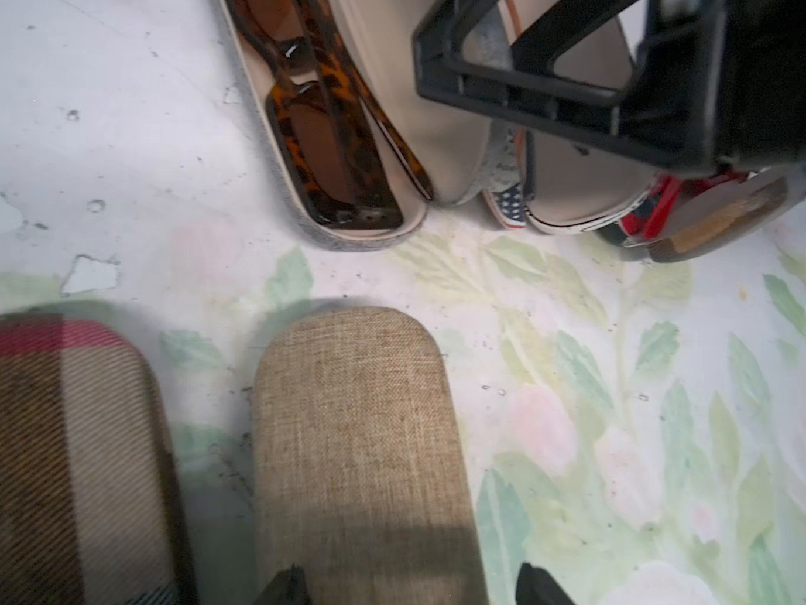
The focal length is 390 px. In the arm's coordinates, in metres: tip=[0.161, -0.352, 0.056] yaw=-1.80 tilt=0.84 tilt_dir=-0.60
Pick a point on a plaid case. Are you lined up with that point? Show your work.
Plaid case: pixel (26, 569)
Spot straight below the gripper: (400, 564)
Gap right in the image ≈ -0.081 m
Gap up in the image ≈ 0.004 m
Image right, in the arm's axes = (cos(yaw), sin(yaw)) = (cos(-1.80), sin(-1.80)) = (-0.227, -0.974)
Image up, in the arm's axes = (-sin(yaw), cos(yaw)) = (0.974, -0.227)
Move = gap right · image right + gap up · image up = -0.081 · (-0.227, -0.974) + 0.004 · (0.974, -0.227) = (0.022, 0.078) m
New position = tip + move = (0.161, -0.352) + (0.022, 0.078) = (0.183, -0.274) m
Distance to move = √(0.022² + 0.078²) = 0.081 m
Lined up (within 0.02 m)? 0.081 ≥ 0.02, so no
